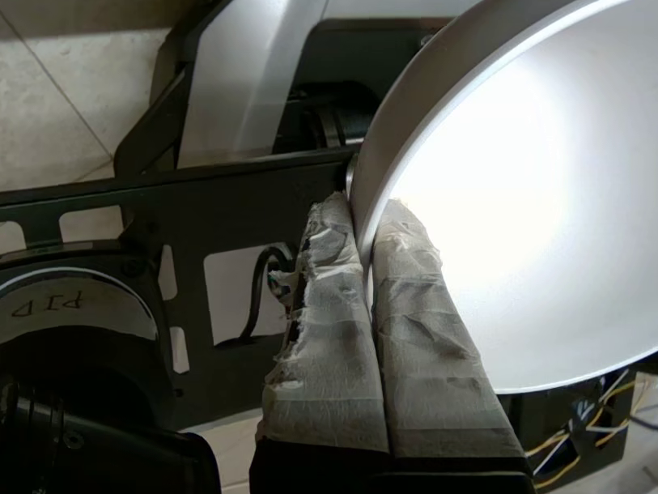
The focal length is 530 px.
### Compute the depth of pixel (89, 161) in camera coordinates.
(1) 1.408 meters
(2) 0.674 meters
(2)

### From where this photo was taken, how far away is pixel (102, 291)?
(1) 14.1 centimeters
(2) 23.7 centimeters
(2)

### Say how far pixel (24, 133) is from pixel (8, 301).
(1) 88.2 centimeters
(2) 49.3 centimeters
(2)

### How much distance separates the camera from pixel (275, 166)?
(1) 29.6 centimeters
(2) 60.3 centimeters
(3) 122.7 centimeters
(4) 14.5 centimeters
(1)

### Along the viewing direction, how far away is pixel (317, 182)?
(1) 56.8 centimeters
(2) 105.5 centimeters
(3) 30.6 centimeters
(3)

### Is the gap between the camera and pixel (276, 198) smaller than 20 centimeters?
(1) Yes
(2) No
(2)

